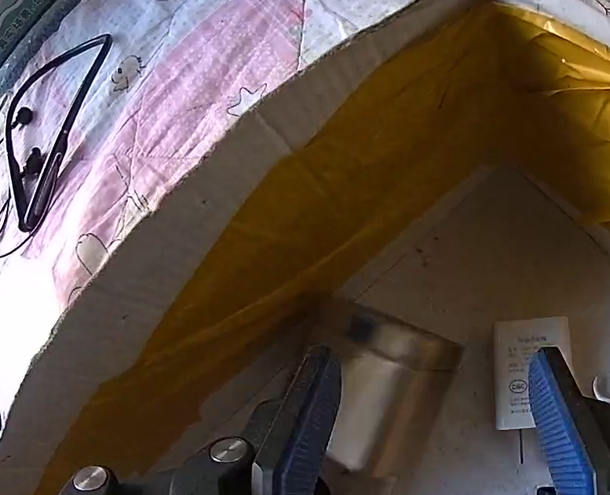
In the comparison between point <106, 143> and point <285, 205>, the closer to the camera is point <285, 205>.
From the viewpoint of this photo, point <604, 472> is 2.4 inches away.
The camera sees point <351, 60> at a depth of 4.4 inches.
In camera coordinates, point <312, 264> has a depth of 6.9 inches.
